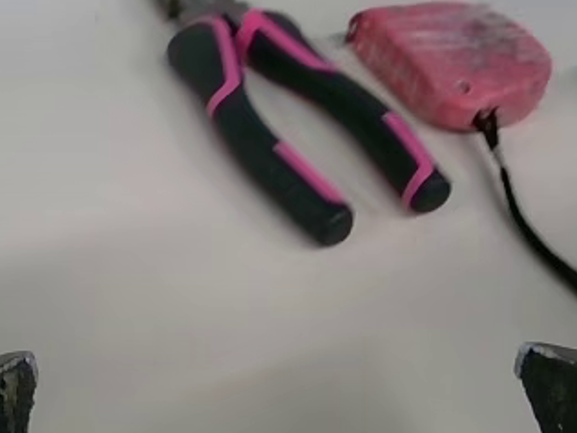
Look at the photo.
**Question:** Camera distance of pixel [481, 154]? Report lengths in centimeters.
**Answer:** Approx. 23.8 centimeters

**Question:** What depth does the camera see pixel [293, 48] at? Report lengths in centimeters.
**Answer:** Approx. 23.9 centimeters

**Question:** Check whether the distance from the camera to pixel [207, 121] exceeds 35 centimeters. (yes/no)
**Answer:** No

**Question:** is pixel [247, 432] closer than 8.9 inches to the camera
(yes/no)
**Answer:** Yes

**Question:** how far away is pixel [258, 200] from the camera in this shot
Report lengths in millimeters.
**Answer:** Approx. 200 millimeters

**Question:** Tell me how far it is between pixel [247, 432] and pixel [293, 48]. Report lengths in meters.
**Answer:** Approx. 0.135 meters

